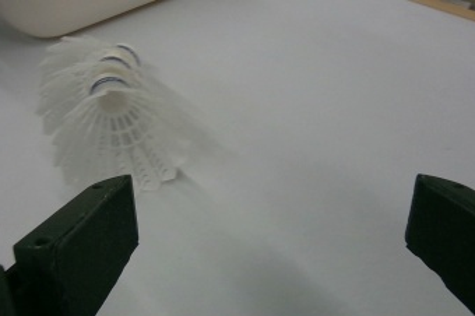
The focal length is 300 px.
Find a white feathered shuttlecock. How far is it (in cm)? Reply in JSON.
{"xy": [123, 134], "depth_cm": 20.1}
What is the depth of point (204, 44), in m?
0.282
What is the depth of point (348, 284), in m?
0.142
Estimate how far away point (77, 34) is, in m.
0.285
